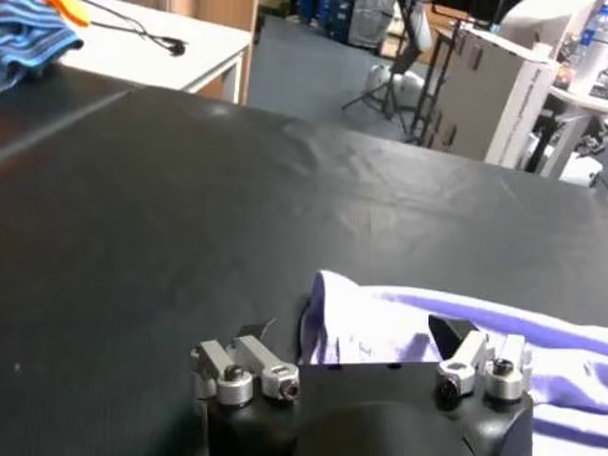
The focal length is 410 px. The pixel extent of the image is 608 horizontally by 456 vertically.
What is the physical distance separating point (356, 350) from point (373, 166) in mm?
286

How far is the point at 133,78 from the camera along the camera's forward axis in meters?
0.610

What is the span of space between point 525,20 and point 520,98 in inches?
61.05

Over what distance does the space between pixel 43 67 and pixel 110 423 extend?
0.504 meters

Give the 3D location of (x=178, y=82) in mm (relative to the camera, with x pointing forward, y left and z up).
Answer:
(662, 196, 230)

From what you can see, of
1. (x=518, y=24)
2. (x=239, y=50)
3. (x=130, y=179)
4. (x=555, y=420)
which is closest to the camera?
(x=555, y=420)

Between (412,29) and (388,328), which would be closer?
(388,328)

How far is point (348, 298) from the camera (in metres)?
0.272

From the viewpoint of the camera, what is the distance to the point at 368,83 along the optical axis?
3893 millimetres

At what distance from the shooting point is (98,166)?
388mm

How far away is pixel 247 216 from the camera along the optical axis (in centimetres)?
36.2

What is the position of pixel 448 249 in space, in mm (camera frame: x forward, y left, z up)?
(370, -136, -20)

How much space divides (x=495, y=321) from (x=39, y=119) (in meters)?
0.475

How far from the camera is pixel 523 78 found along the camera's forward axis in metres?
1.130

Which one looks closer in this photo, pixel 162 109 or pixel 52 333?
pixel 52 333

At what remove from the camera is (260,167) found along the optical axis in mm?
440

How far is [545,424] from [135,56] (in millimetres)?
752

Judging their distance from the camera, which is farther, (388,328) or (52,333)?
(388,328)

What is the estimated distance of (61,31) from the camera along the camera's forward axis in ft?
1.740

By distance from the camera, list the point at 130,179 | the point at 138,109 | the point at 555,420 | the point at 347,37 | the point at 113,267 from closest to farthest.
the point at 555,420, the point at 113,267, the point at 130,179, the point at 138,109, the point at 347,37

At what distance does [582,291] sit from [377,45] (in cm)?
615.6

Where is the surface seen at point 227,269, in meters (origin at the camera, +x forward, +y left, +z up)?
(0.300, 0.055, -0.030)

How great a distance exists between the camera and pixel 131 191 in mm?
363
